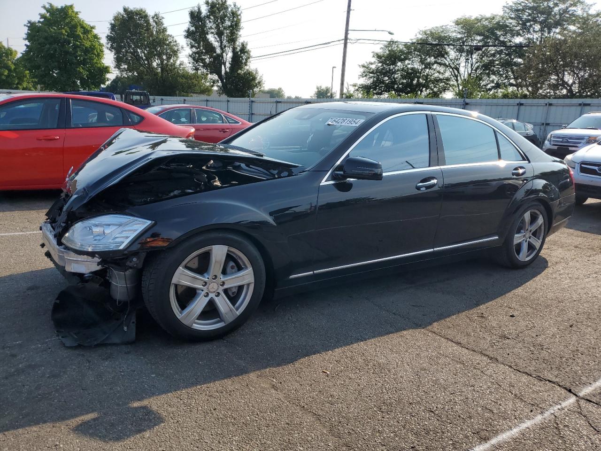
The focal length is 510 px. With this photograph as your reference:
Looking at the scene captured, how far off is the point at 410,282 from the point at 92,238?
291cm

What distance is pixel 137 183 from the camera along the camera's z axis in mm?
3270

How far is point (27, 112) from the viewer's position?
23.6 feet

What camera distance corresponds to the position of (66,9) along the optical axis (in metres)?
54.1

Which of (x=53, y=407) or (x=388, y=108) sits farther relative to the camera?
(x=388, y=108)

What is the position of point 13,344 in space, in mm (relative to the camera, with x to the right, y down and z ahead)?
(-1761, 731, 3148)

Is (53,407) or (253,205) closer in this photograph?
(53,407)

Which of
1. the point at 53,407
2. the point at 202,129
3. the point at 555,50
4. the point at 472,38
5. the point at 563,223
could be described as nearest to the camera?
the point at 53,407

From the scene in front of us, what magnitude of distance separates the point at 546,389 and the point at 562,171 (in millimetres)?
3295

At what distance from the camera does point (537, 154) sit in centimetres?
541

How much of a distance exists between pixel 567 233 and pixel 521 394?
16.1ft

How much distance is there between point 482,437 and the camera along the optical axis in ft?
8.51

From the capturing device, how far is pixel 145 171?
10.8 ft

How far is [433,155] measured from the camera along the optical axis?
175 inches

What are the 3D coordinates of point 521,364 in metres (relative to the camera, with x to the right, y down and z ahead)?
(1.45, 0.91, 3.37)

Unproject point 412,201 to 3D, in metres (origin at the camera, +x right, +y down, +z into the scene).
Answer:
(0.92, -0.20, 4.23)

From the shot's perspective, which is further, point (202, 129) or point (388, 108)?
point (202, 129)

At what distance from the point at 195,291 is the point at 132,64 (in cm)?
7012

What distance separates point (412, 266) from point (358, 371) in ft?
4.97

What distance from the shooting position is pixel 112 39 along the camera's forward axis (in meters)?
65.9

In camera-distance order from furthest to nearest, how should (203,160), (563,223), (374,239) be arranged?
(563,223), (374,239), (203,160)

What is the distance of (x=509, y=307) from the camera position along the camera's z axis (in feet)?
14.3

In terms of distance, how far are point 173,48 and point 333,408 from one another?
229ft
